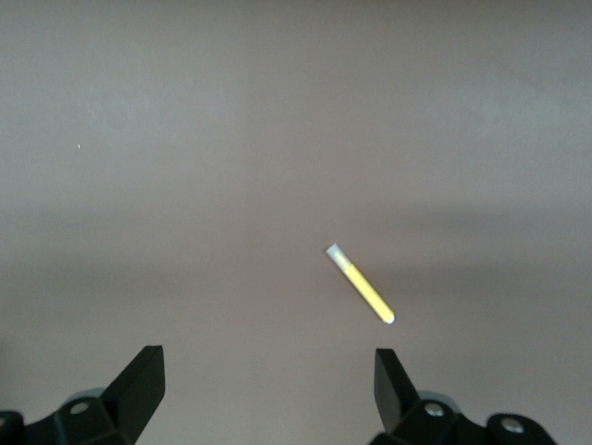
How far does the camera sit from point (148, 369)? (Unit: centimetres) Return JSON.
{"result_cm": 13.2}

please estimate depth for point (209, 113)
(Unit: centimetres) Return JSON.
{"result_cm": 45.5}

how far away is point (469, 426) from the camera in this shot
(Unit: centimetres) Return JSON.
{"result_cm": 10.4}

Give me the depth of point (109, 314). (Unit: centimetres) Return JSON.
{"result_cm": 51.0}

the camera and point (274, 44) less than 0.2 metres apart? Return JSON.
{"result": false}

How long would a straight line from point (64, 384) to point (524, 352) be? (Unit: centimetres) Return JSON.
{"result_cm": 66.5}

